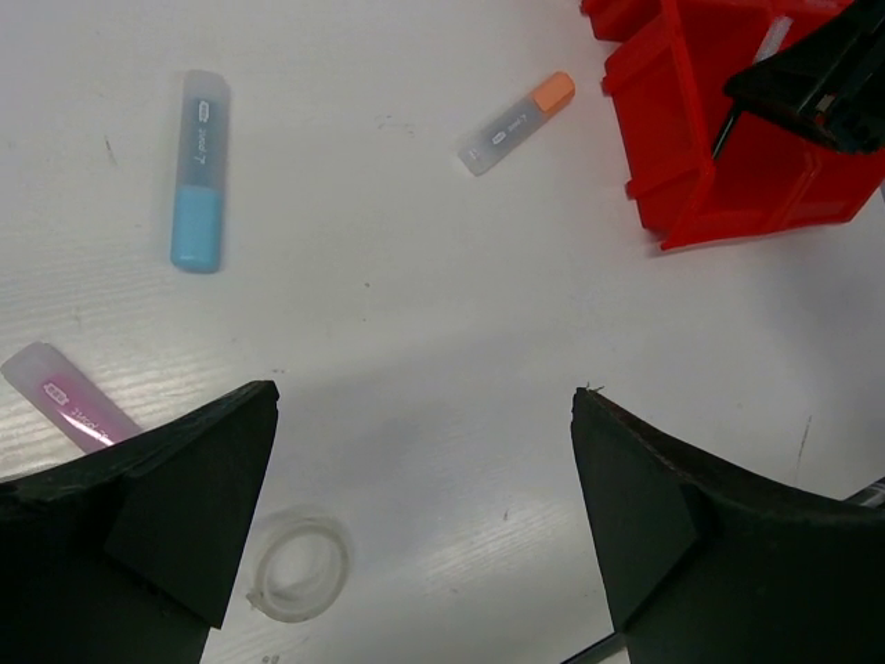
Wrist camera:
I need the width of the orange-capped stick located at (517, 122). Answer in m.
The orange-capped stick located at (517, 122): about 0.025 meters.
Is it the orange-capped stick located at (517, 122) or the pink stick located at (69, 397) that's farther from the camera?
The orange-capped stick, it's more distant.
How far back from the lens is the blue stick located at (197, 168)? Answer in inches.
11.9 inches, roughly.
